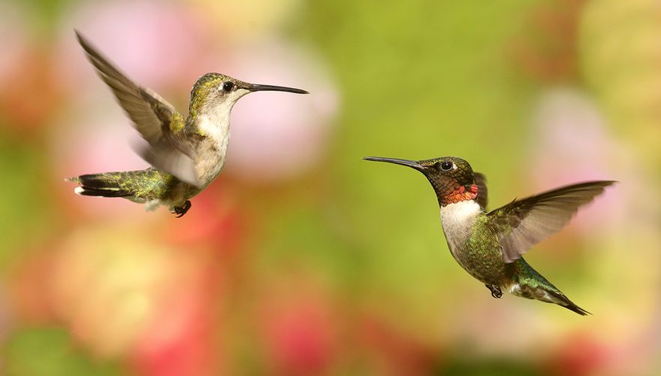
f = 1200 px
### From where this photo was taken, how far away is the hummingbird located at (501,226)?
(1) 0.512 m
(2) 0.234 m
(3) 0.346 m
3

